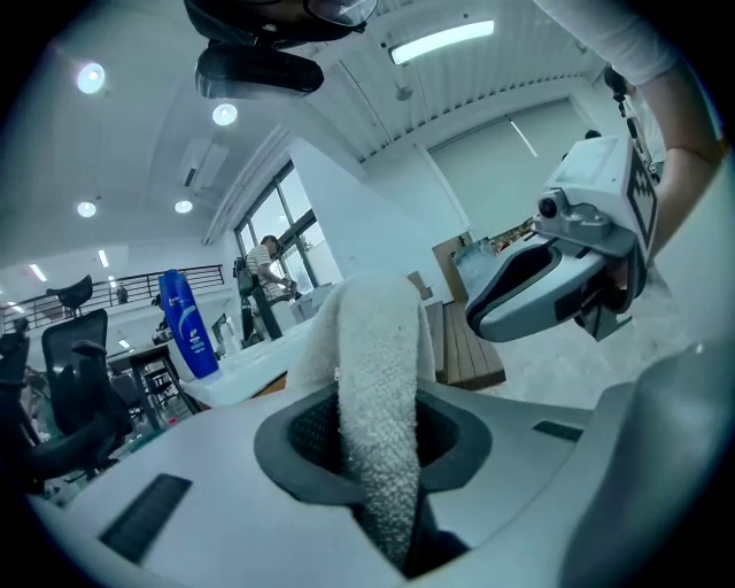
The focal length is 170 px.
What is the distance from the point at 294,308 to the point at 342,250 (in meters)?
1.74

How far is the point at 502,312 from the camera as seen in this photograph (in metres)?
0.10

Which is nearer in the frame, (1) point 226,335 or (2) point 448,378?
(2) point 448,378

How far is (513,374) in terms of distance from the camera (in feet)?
2.62

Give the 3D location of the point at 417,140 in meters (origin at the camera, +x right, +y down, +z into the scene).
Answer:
(0.894, -2.688, 2.427)

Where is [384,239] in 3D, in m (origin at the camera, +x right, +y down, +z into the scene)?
(0.313, -0.962, 3.060)

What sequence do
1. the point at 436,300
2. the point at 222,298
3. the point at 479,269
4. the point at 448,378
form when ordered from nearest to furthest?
1. the point at 448,378
2. the point at 479,269
3. the point at 436,300
4. the point at 222,298

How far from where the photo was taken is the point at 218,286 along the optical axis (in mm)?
5273

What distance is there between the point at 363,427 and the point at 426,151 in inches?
147.21

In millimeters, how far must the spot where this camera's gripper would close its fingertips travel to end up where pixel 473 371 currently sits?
1117

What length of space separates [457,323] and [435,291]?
3.852ft

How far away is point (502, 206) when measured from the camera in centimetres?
228.8

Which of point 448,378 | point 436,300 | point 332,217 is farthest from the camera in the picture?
point 332,217

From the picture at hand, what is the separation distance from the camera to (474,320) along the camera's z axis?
0.402 ft

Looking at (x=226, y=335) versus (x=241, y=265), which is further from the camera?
(x=226, y=335)

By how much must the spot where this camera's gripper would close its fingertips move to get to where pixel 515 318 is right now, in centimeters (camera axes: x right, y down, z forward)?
(9.1, -3.6, -1.5)

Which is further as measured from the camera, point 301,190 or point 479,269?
point 301,190

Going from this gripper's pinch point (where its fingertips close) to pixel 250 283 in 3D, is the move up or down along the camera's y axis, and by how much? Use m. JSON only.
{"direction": "up", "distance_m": 0.141}

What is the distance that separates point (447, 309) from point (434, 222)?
143.6 centimetres

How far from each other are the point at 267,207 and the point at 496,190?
5745 millimetres

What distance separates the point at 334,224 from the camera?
3382 millimetres

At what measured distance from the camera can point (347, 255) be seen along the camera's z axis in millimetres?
3394

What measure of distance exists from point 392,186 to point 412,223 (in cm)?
78.1

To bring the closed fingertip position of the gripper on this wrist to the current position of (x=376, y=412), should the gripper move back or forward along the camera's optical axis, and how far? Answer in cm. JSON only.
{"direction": "back", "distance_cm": 3.9}

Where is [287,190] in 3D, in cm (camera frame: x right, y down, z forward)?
(-215.9, -279.7, 410.0)

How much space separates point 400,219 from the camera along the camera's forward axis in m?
2.87

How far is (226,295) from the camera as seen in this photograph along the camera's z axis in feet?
17.96
